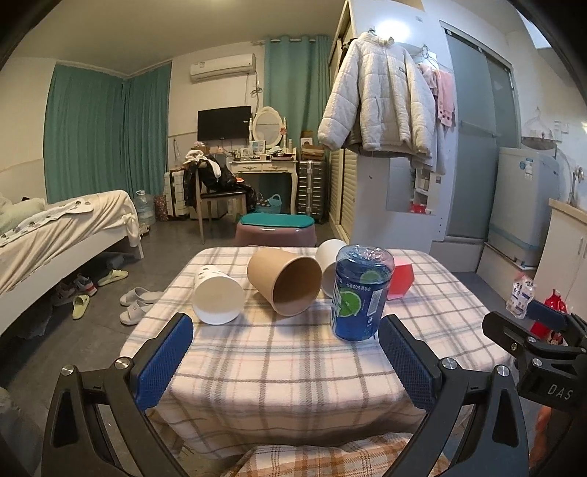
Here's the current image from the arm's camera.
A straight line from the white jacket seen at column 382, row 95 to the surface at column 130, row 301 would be 1782mm long.
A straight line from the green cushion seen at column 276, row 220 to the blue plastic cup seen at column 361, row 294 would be 746mm long.
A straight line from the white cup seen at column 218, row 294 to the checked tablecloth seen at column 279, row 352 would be 110mm long.
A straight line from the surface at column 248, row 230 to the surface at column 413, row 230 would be 1079mm long.
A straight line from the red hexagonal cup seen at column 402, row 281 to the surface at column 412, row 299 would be 44mm long.
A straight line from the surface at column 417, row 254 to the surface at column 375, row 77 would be 975mm long.
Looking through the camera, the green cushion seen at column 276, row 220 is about 950mm away.
